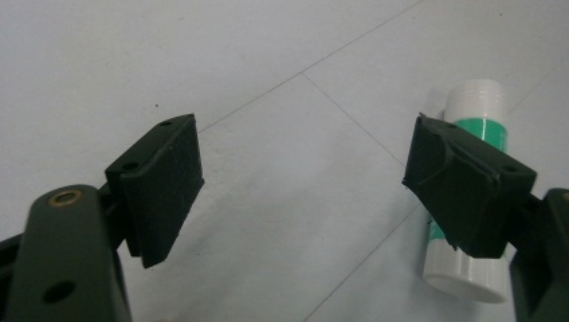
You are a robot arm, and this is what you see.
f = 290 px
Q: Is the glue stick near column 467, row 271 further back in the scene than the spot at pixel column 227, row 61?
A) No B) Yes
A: A
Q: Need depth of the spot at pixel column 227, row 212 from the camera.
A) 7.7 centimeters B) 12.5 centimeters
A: B
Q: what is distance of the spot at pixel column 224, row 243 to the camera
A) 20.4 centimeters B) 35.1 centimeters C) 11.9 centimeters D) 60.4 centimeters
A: C
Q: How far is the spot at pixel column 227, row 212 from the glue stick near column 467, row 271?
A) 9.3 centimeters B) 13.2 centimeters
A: A
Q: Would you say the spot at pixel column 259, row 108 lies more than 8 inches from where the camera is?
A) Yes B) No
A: B
